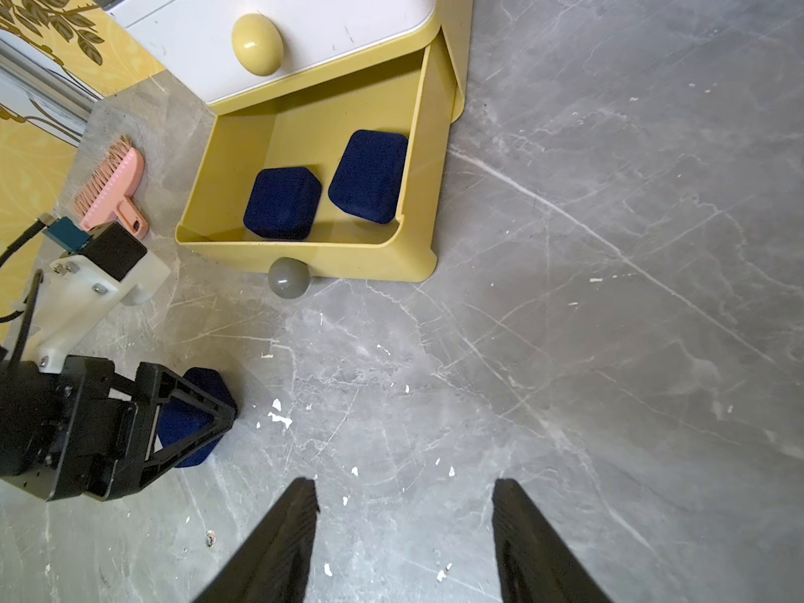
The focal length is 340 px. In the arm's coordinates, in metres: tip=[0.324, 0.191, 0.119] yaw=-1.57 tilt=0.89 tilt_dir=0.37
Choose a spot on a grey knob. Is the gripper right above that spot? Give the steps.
Grey knob: at (288, 277)
Spot straight below the gripper: (479, 465)
Error right in the picture ≈ -0.116 m
Error up in the picture ≈ 0.111 m
Picture right, in the arm's axes = (cos(yaw), sin(yaw)) = (cos(-1.57), sin(-1.57)) = (0.001, -1.000)
Picture up, in the arm's axes = (-sin(yaw), cos(yaw)) = (1.000, 0.001)
Move = error right × picture right + error up × picture up = -0.116 × (0.001, -1.000) + 0.111 × (1.000, 0.001) = (0.111, 0.116) m
New position = tip + move = (0.324, 0.191) + (0.111, 0.116) = (0.435, 0.307) m
Distance to move = √(0.111² + 0.116²) = 0.161 m
Lined up (within 0.02 m)? 0.161 ≥ 0.02, so no
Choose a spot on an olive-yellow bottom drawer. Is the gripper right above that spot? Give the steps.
Olive-yellow bottom drawer: at (303, 249)
Spot straight below the gripper: (479, 465)
Error right in the picture ≈ -0.094 m
Error up in the picture ≈ 0.120 m
Picture right, in the arm's axes = (cos(yaw), sin(yaw)) = (cos(-1.57), sin(-1.57)) = (0.001, -1.000)
Picture up, in the arm's axes = (-sin(yaw), cos(yaw)) = (1.000, 0.001)
Move = error right × picture right + error up × picture up = -0.094 × (0.001, -1.000) + 0.120 × (1.000, 0.001) = (0.120, 0.094) m
New position = tip + move = (0.324, 0.191) + (0.120, 0.094) = (0.444, 0.285) m
Distance to move = √(0.120² + 0.094²) = 0.152 m
Lined up (within 0.02 m)? 0.152 ≥ 0.02, so no
